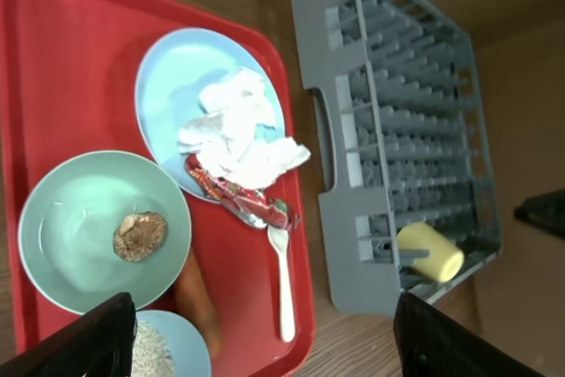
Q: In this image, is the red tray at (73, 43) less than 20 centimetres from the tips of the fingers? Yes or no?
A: No
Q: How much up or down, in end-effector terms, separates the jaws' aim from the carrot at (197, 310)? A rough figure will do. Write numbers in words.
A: Down: fifteen centimetres
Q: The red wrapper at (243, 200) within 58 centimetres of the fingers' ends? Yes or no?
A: Yes
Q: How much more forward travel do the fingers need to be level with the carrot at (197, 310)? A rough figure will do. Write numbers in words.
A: Fifteen centimetres
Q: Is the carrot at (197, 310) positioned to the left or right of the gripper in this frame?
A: Left
